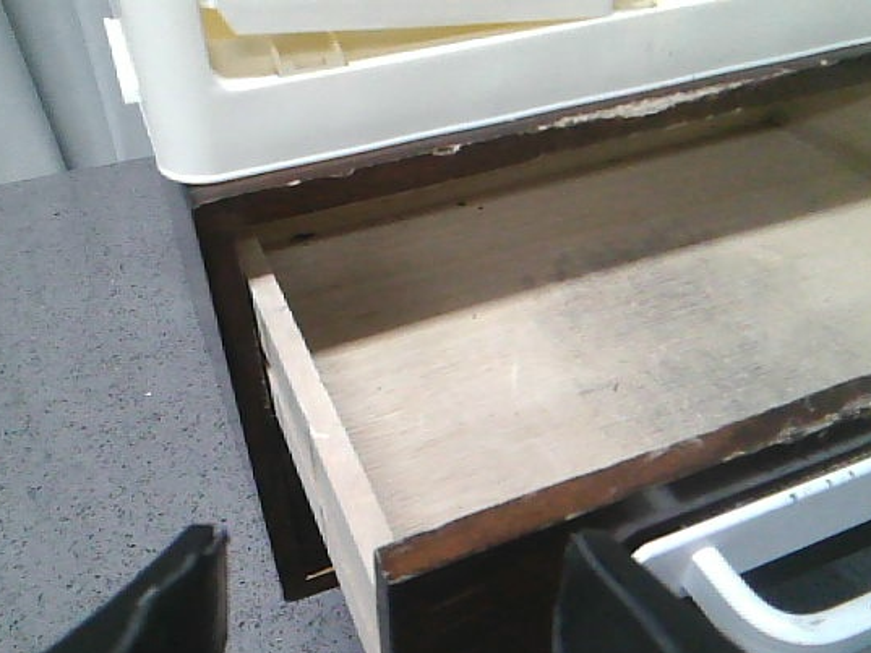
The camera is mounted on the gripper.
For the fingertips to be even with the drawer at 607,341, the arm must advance 19.5 centimetres.
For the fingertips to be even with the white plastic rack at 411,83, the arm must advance 16.7 centimetres.
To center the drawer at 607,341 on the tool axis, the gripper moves 8.6 centimetres to the right and 3.2 centimetres down.
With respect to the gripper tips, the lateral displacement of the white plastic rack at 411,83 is 0.8 centimetres to the right.
